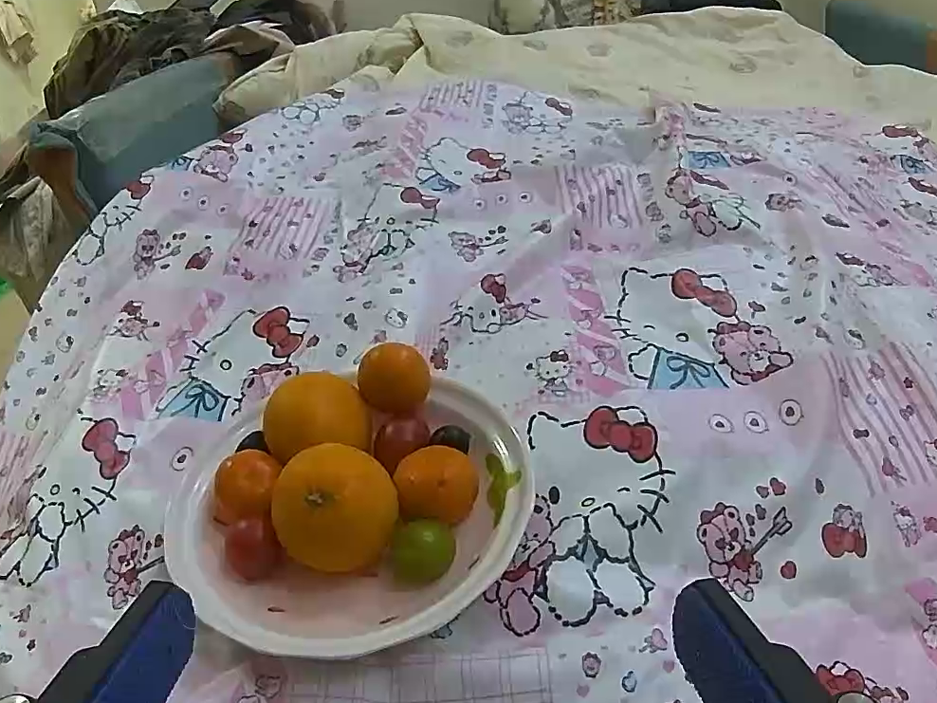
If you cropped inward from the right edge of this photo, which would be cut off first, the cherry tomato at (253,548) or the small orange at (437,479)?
the small orange
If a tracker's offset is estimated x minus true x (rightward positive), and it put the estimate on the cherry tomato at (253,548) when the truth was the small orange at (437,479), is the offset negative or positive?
negative
